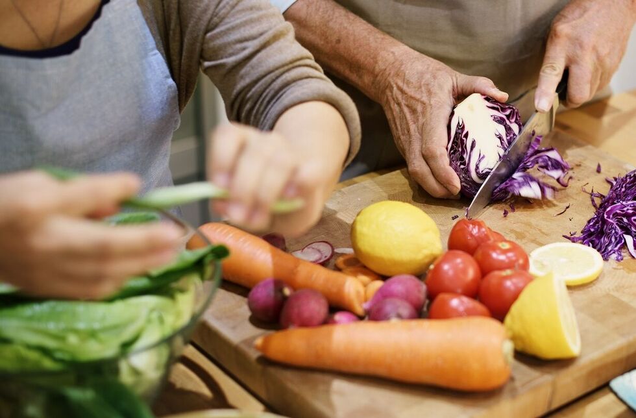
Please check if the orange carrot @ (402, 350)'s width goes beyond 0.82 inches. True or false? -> True.
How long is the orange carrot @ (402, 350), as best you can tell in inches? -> 7.5 inches.
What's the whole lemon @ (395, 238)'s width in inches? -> 2.5 inches.
